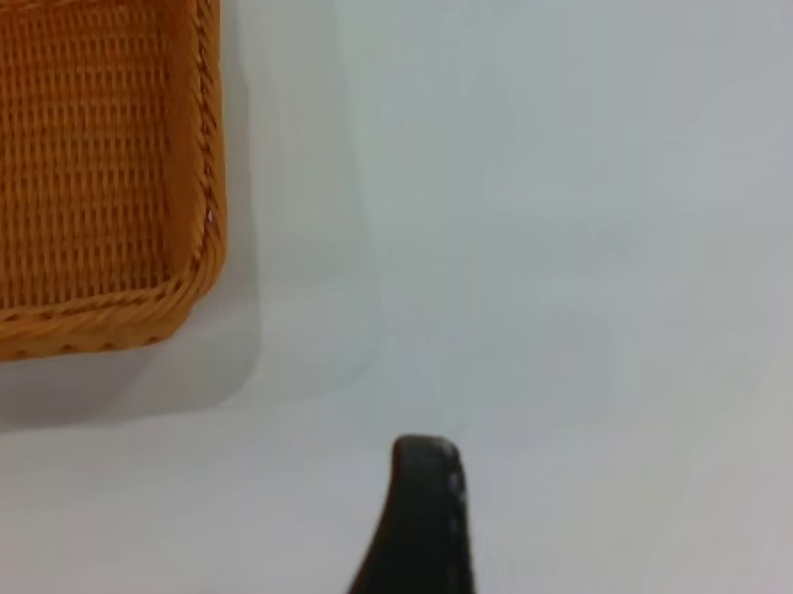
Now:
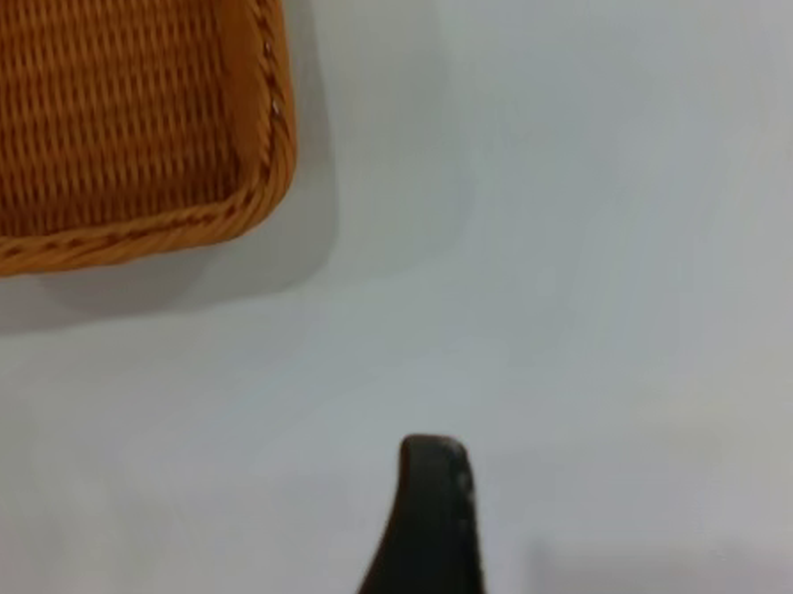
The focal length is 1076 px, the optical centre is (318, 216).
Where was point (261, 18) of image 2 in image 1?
[204, 145]
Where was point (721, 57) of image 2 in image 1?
[605, 226]
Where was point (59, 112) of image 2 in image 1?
[10, 237]
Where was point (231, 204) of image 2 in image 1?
[161, 290]
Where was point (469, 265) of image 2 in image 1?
[377, 390]
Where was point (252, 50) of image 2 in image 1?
[194, 168]
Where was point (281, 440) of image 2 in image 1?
[187, 547]
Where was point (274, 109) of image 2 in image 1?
[208, 217]
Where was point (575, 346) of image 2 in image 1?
[473, 468]
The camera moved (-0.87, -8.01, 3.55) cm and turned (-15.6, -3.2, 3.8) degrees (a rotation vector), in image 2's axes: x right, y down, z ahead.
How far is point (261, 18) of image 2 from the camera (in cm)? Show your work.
Match in image 1: (204, 145)
Lens distortion: small
Corrected for the turn = (204, 145) rotated by (15.6, 3.2, -3.8) degrees = (245, -155)
Parallax in y = -155 - 18 = -173 px
Pixels from centre = -155 - 216 = -371 px
Depth = (focal length * move down - pixels from centre * move ahead) / parallax = (1076 * (-8.01) - (-371) * 3.55) / (-173) = (-8618.76 - (-1317.05)) / (-173) = -7301.71 / (-173) = 42.2 cm
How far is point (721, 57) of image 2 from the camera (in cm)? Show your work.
Match in image 1: (605, 226)
Lens distortion: small
Corrected for the turn = (605, 226) rotated by (15.6, 3.2, -3.8) degrees = (673, -99)
Parallax in y = -99 - 57 = -156 px
Pixels from centre = -99 - 216 = -315 px
Depth = (focal length * move down - pixels from centre * move ahead) / parallax = (1076 * (-8.01) - (-315) * 3.55) / (-156) = (-8618.76 - (-1118.25)) / (-156) = -7500.51 / (-156) = 48.1 cm
